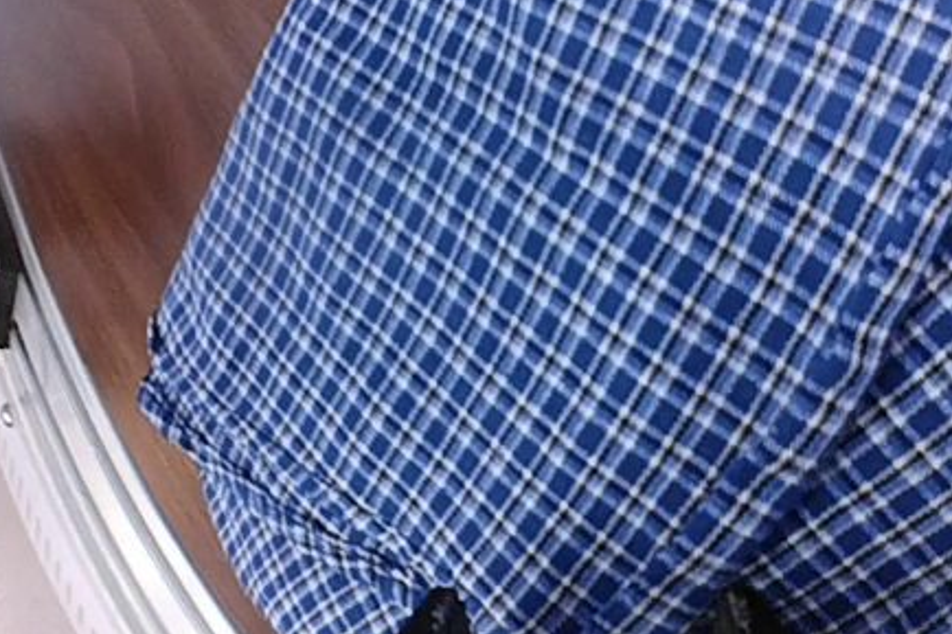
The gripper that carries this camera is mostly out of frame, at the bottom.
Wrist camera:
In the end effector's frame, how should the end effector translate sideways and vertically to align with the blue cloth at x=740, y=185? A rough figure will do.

2 centimeters right / 6 centimeters up

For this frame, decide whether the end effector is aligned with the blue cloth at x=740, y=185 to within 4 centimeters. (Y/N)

N

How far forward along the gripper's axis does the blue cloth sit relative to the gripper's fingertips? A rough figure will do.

2 centimeters

